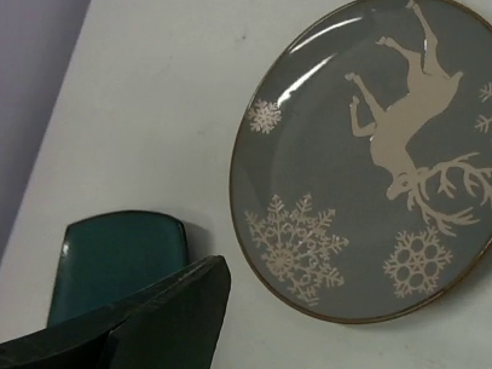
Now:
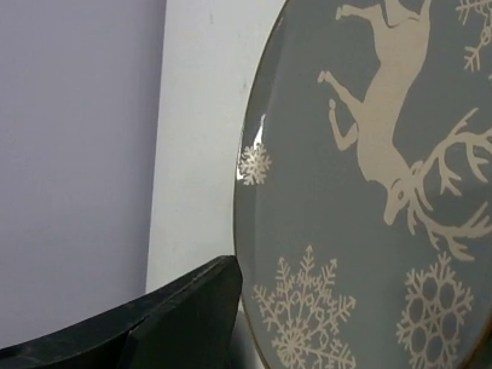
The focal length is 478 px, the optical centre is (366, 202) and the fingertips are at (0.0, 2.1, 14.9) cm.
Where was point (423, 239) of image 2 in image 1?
[417, 215]
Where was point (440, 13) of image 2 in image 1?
[466, 86]
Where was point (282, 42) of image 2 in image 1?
[319, 36]
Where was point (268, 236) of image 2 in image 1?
[264, 175]
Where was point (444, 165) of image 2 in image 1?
[444, 176]
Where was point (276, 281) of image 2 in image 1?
[268, 211]
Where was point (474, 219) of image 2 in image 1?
[460, 214]
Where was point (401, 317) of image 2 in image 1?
[389, 258]
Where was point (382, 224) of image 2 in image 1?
[384, 197]
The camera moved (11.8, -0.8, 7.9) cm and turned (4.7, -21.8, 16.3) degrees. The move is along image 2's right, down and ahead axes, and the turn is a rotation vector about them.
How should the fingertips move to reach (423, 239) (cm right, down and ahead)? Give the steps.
In image 1: (417, 215)
Lens distortion: small
Corrected for the turn = (417, 215) rotated by (-4.7, 21.8, -16.3) degrees = (625, 213)
Disparity in x = 625 - 423 = 202 px
Pixels from centre = 625 - 366 = 259 px
Depth = (focal length * move right - pixels from centre * move ahead) / disparity = (478 * 11.8 - 259 * 7.9) / 202 = (5640.4 - 2046.1) / 202 = 3594.3 / 202 = 17.8 cm
Right of the camera = (x - centre x) * depth / focal length = (423 - 366) * 17.8 / 478 = 2.1 cm
Down from the camera = (y - centre y) * depth / focal length = (239 - 202) * 17.8 / 478 = 1.4 cm
Offset = (right, down, depth) - fingertips = (2.1, 1.4, 17.8) - (0.0, 2.1, 14.9) = (2.1, -0.7, 2.9) cm
Between the fingers? no
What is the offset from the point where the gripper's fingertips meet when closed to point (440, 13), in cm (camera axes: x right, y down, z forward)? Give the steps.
In image 1: (466, 86)
Lens distortion: small
Corrected for the turn = (466, 86) rotated by (-4.7, 21.8, -16.3) degrees = (637, 58)
Disparity in x = 637 - 440 = 197 px
Pixels from centre = 637 - 366 = 271 px
Depth = (focal length * move right - pixels from centre * move ahead) / disparity = (478 * 11.8 - 271 * 7.9) / 197 = (5640.4 - 2140.9) / 197 = 3499.5 / 197 = 17.8 cm
Right of the camera = (x - centre x) * depth / focal length = (440 - 366) * 17.8 / 478 = 2.8 cm
Down from the camera = (y - centre y) * depth / focal length = (13 - 202) * 17.8 / 478 = -7.0 cm
Offset = (right, down, depth) - fingertips = (2.8, -7.0, 17.8) - (0.0, 2.1, 14.9) = (2.8, -9.1, 2.9) cm
Between the fingers? no
